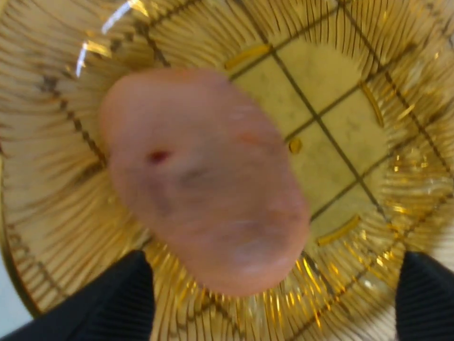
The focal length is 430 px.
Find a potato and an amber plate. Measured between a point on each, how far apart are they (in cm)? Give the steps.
Potato: pixel (206, 183), depth: about 13.8 cm
Amber plate: pixel (395, 84), depth: about 23.5 cm
Gap in the image plane: about 10.4 cm
Depth gap = 23.5 - 13.8 = 9.7 cm
Distance = sqrt(gap in the image plane^2 + depth gap^2) = sqrt(10.4^2 + 9.7^2) = 14.2 cm
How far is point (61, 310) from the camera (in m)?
0.083
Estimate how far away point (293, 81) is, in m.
0.216
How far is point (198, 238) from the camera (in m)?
0.138
